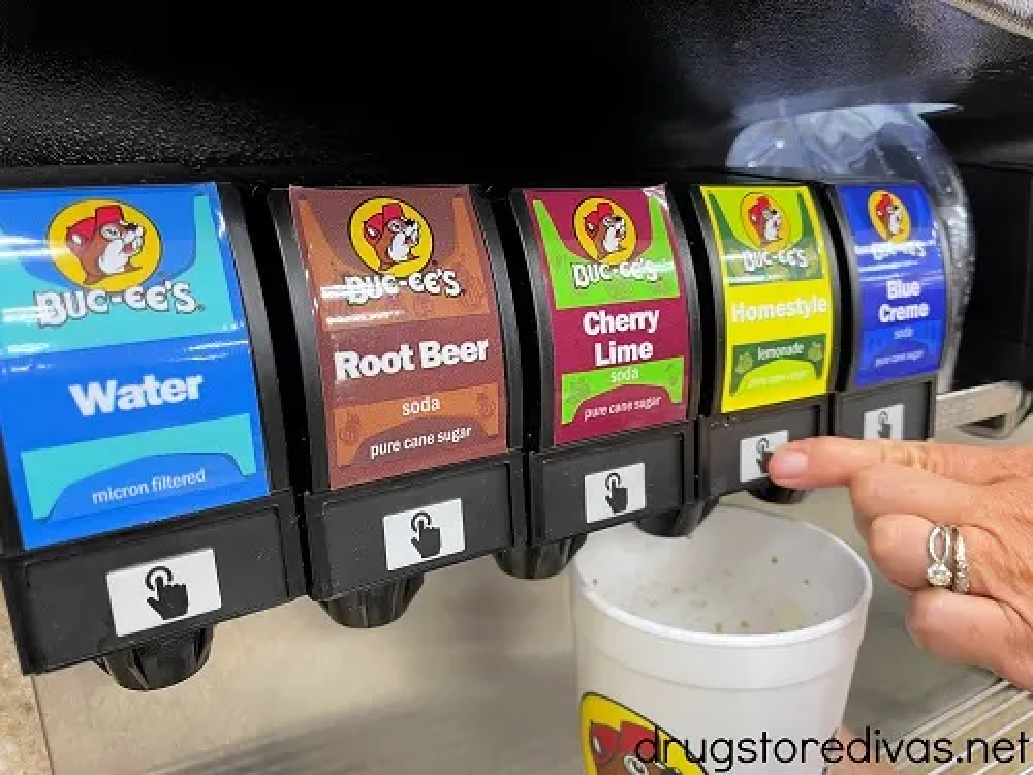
Prompt: What's the minimum gripper opening that fits around the beverage dispenser near (401, 389) (meters)? Format: JSON
Response: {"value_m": 0.073}

Prompt: How far does the camera sit from the cup rim near (730, 635) (meters)? Format: JSON
Response: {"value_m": 0.626}

Prompt: what is distance of the beverage dispenser near (401, 389) to the camera
Report lengths in meters. Format: JSON
Response: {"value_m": 0.474}

Prompt: Estimate the physical length of the cup rim near (730, 635) from the picture. Report lengths in meters. Format: JSON
Response: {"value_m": 0.120}

